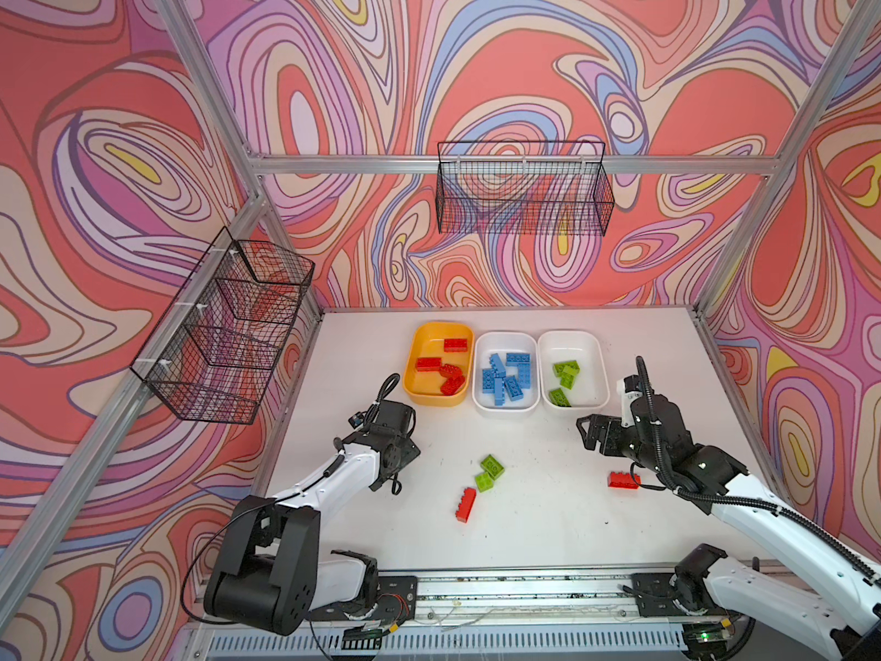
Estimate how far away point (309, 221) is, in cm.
105.4
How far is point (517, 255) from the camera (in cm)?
115.7
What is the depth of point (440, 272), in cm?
118.9
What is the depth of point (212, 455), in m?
0.81
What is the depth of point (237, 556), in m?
0.43
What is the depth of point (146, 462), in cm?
65.9
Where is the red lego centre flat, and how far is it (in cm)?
(453, 379), 103.5 cm
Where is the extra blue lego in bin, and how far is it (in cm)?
(525, 370), 107.8 cm
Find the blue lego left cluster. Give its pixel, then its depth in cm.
(488, 377), 105.0 cm
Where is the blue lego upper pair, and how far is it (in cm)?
(498, 365), 107.8 cm
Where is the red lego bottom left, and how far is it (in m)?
(466, 502), 0.842 m
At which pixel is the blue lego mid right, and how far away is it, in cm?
(511, 359), 108.8 cm
